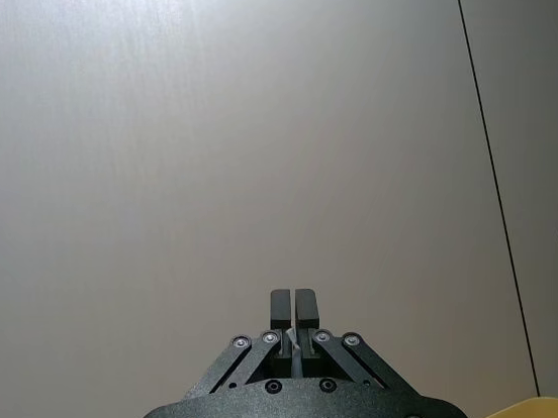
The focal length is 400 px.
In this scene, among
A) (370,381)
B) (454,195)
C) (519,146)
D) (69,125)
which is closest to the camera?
(370,381)

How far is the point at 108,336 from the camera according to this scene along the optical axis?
0.370m

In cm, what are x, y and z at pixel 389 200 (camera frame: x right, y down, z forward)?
(13.9, -1.0, 50.0)

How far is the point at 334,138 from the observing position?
48.3cm

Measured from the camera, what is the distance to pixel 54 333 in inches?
13.99

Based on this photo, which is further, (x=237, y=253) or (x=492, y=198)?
(x=492, y=198)

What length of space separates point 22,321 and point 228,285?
0.190m

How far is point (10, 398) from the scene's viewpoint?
33.6cm

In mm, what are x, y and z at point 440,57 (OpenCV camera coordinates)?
(223, -210, 553)

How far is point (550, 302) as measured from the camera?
577 mm

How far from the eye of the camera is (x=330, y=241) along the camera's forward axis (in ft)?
1.525

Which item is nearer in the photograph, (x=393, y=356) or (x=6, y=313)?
(x=6, y=313)

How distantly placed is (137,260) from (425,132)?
0.393 metres

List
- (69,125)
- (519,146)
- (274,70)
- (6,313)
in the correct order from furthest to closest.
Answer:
(519,146)
(274,70)
(69,125)
(6,313)

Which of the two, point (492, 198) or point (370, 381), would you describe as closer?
point (370, 381)

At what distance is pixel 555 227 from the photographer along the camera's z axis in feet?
1.957

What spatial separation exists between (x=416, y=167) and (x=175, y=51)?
0.326m

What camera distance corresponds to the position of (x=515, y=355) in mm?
544

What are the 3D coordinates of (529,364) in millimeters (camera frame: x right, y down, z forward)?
(355, 222, 552)

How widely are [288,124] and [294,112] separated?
0.017 meters

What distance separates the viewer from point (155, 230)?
0.399 metres

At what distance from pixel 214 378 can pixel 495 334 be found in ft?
1.725

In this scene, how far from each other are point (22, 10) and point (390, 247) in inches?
18.35
